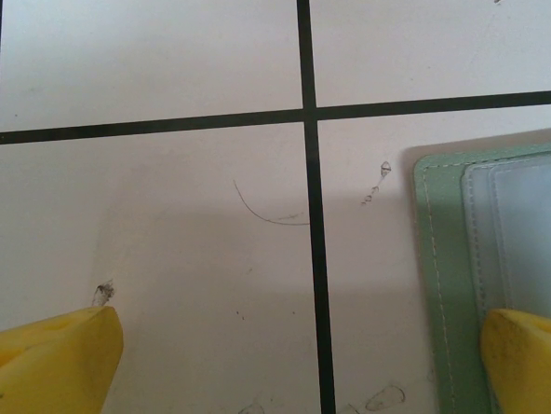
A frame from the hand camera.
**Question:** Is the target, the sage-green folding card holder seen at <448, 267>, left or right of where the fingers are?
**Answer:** right

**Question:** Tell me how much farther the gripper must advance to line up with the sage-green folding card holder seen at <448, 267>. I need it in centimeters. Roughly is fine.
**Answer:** 1 centimeter

